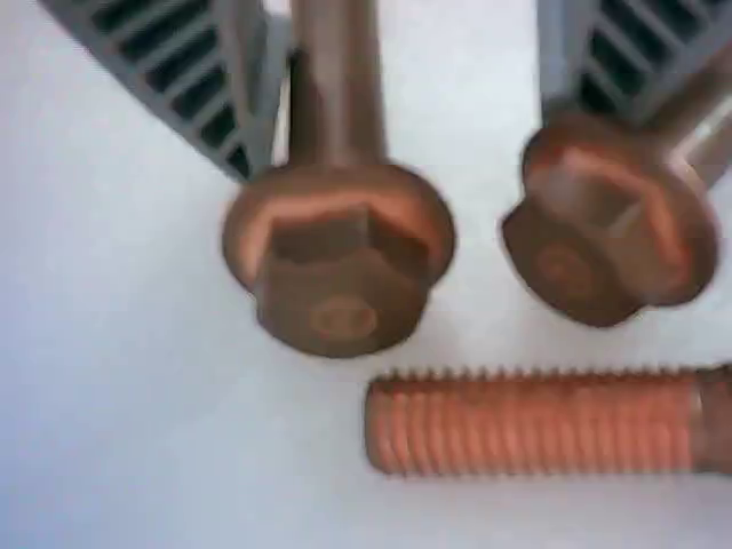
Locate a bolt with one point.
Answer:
(339,256)

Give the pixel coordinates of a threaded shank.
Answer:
(531, 419)

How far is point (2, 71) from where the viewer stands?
12.2 cm
